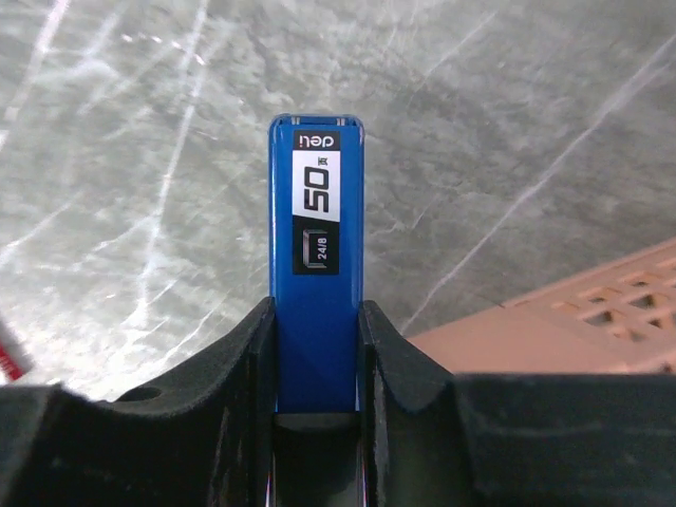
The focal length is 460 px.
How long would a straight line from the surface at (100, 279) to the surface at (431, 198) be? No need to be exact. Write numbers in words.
Sixteen centimetres.
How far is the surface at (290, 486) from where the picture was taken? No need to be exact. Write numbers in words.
Thirteen centimetres.
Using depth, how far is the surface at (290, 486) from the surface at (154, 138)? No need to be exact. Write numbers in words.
Sixteen centimetres.
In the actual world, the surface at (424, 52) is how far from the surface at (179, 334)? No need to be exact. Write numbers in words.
Eighteen centimetres.
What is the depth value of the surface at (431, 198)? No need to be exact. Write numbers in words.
Twenty-three centimetres.
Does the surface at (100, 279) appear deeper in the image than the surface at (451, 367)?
Yes.
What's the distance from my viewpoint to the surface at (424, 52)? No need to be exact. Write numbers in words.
Twenty-two centimetres.
